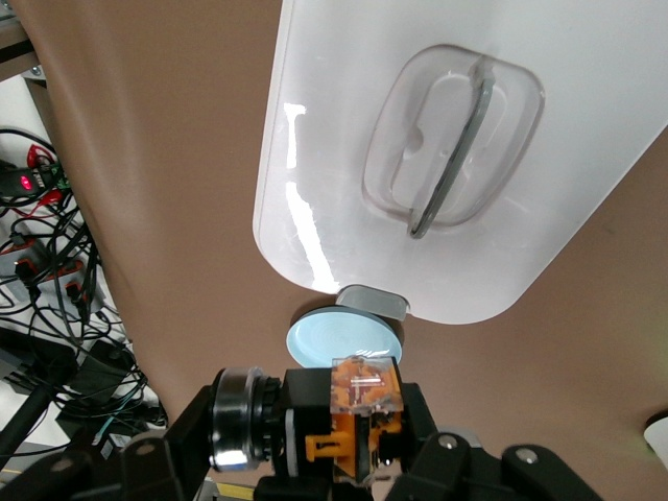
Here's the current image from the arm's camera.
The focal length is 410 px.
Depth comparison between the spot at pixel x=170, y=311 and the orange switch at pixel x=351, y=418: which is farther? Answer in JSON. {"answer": "spot at pixel x=170, y=311"}
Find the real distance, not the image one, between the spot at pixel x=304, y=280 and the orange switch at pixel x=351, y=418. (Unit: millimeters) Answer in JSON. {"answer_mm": 235}
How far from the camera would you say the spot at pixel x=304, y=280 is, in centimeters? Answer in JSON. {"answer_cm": 35.7}
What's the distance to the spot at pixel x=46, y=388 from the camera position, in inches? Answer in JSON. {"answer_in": 33.4}
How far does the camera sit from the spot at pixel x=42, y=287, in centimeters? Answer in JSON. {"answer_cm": 63.5}
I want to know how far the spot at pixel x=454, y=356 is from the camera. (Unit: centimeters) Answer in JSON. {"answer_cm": 64.4}
